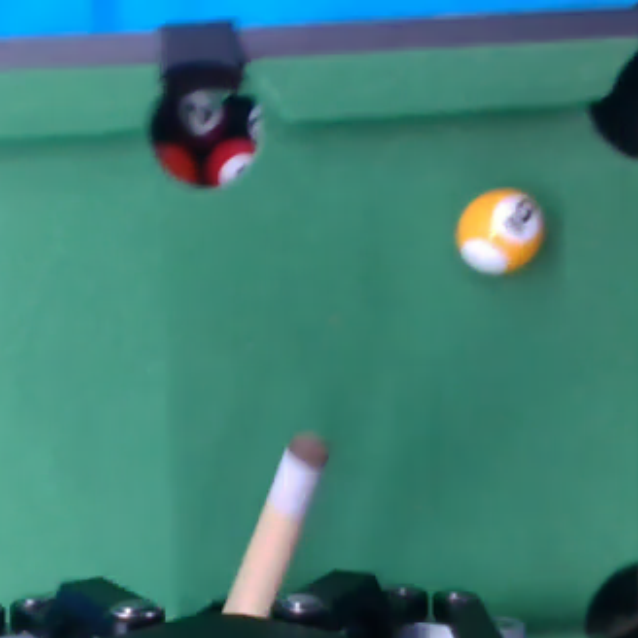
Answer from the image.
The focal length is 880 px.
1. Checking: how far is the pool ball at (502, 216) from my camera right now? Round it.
The camera is 0.27 metres from the pool ball at (502, 216).
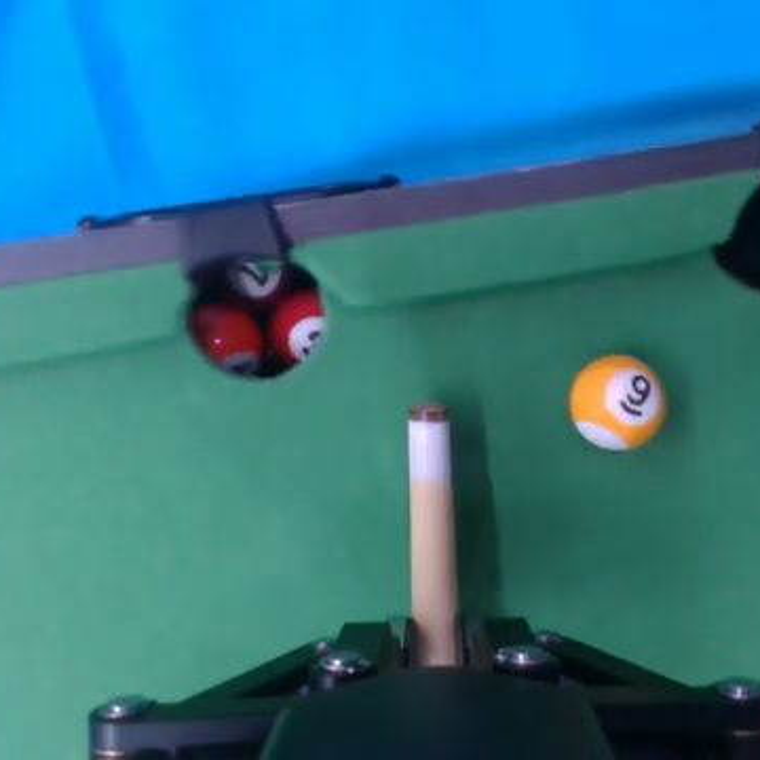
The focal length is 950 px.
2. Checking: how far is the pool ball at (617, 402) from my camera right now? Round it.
The camera is 0.25 metres from the pool ball at (617, 402).
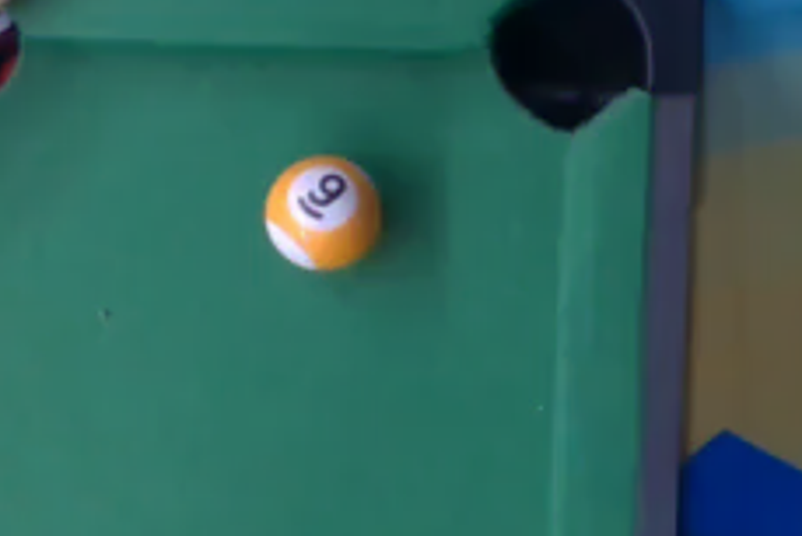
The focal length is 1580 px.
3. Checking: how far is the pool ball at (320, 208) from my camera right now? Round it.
The camera is 0.34 metres from the pool ball at (320, 208).
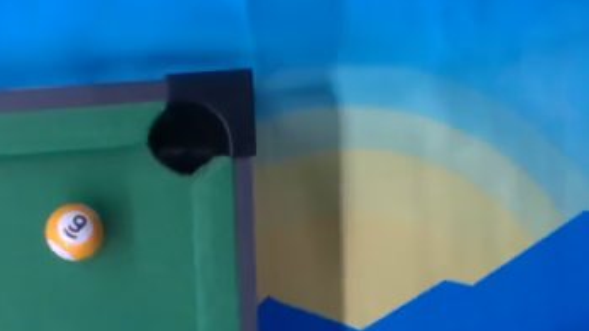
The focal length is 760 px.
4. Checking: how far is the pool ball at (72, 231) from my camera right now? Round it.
The camera is 0.33 metres from the pool ball at (72, 231).
